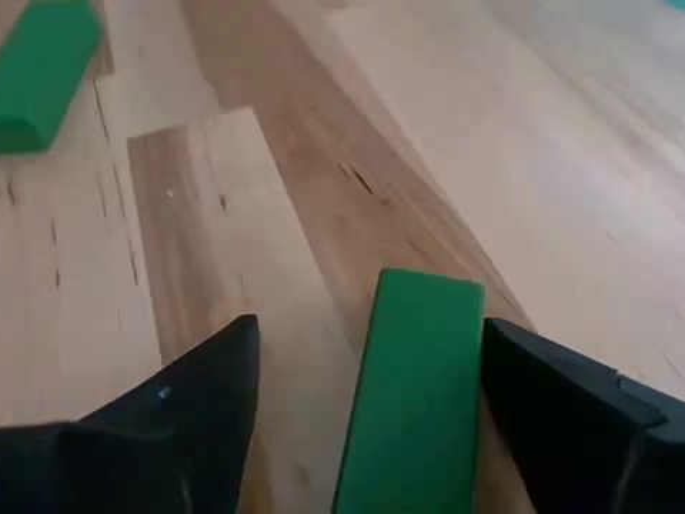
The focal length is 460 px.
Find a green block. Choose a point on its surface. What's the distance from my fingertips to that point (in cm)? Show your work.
Where the fingertips would meet: pixel (386, 336), depth ≈ 10.9 cm
Green block: pixel (407, 473), depth ≈ 8.0 cm
Ahead = object depth - fingertip depth = 8.0 - 10.9 = -2.9 cm
Right of the fingertips ≈ 0.1 cm
Down from the fingertips ≈ 1.9 cm
Straight-line distance = sqrt(ahead^2 + right^2 + down^2) = sqrt((-2.9)^2 + 0.1^2 + 1.9^2) = 3.5 cm
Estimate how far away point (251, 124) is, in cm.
14.4
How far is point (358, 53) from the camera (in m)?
0.17
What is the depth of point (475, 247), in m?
0.12
